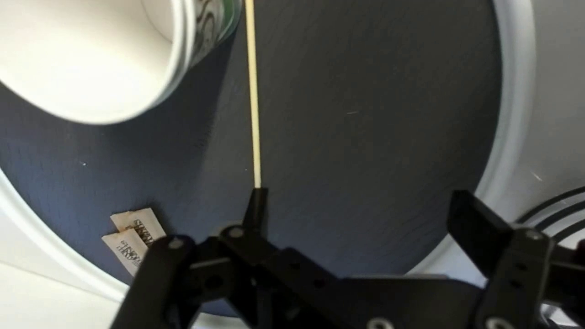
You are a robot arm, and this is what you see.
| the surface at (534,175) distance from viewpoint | 9.8 inches |
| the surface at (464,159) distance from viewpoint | 9.7 inches |
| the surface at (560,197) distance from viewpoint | 9.9 inches |
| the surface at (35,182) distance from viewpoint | 12.3 inches |
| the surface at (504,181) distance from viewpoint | 9.8 inches |
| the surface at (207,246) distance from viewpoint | 4.5 inches |
